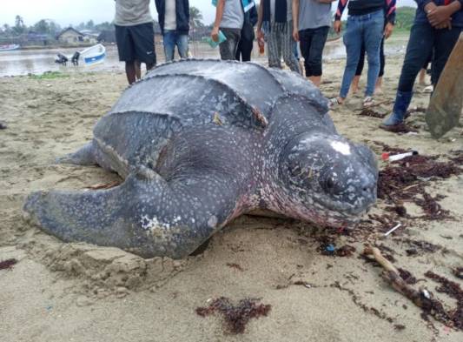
What's the camera's distance to the driftwood stick at column 400, row 282? Roughly is fine. Spell it out.

One hundred seventy-seven centimetres.

Are the camera and the rubber boot at column 399, row 109 less than 200 centimetres apart? Write 1 for yes and 0 for no.

0

What's the camera's distance to the leatherback sea turtle? Roughly is fine. Spell it out.

Two hundred five centimetres.

